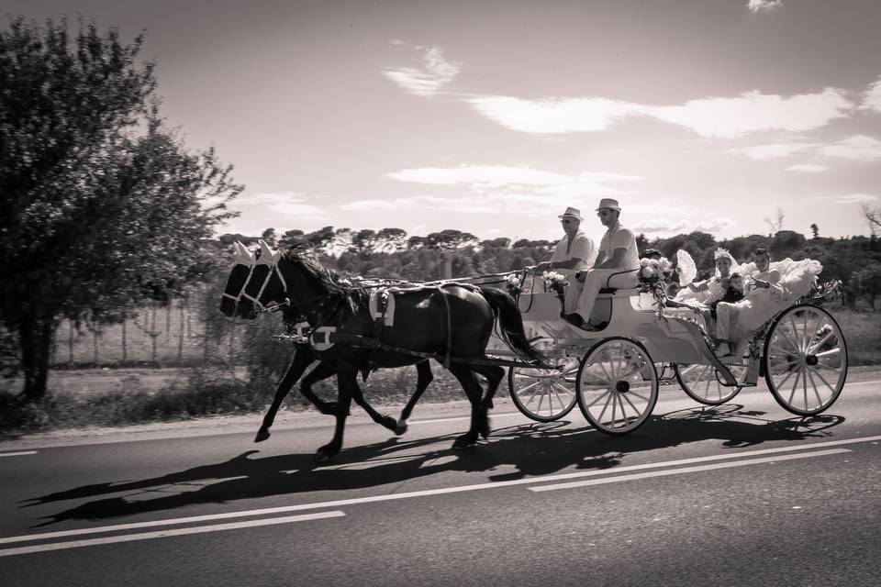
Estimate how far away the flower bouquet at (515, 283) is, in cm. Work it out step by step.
Edges: (515, 271), (515, 298)
True size ≈ 33.8 cm
Size in the image = 298 - 271 = 27 px
Focal length ≈ 700 px
Depth = focal length × true size / size in the image = 700 × 33.8 / 27 = 876.3 cm
